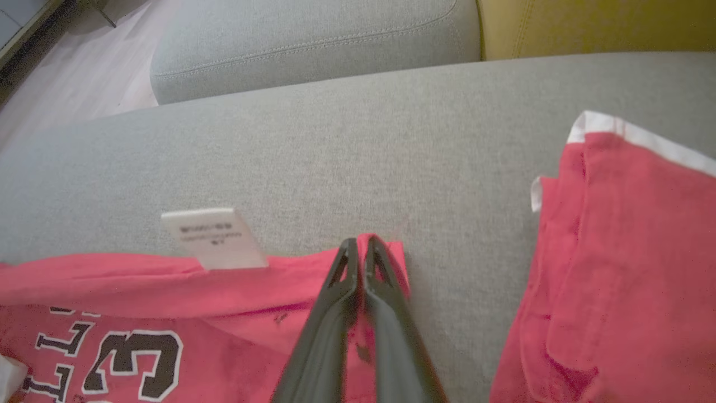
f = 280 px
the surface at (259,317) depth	158 millimetres
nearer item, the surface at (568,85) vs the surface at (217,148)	the surface at (568,85)
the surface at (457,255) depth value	165 millimetres
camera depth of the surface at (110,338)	179 millimetres
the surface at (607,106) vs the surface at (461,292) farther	the surface at (607,106)
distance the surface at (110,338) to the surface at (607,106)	380 millimetres
